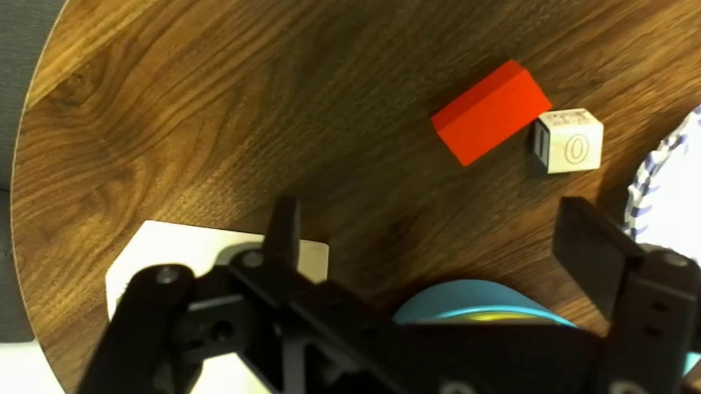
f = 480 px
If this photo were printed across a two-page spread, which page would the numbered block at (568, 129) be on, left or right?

Right.

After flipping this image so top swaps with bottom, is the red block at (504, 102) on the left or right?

Right.

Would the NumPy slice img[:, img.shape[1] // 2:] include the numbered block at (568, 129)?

Yes.

